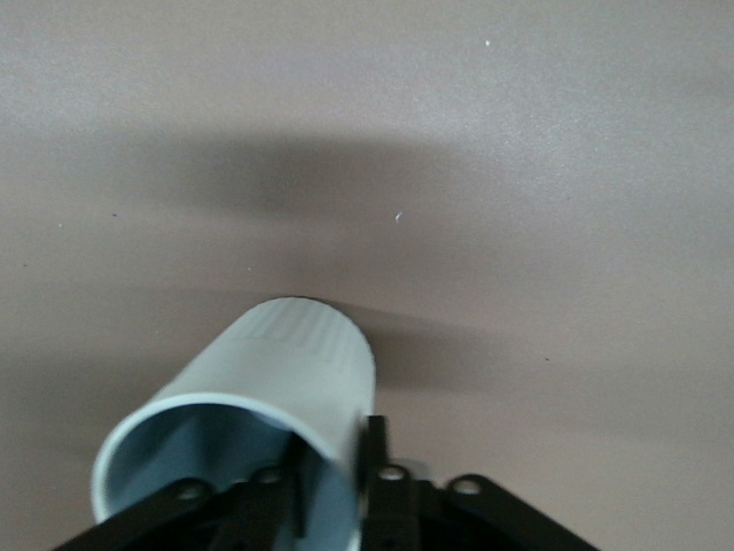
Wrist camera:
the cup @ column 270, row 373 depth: 0.144 metres
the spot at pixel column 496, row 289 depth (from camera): 0.205 metres
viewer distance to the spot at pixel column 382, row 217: 0.200 metres
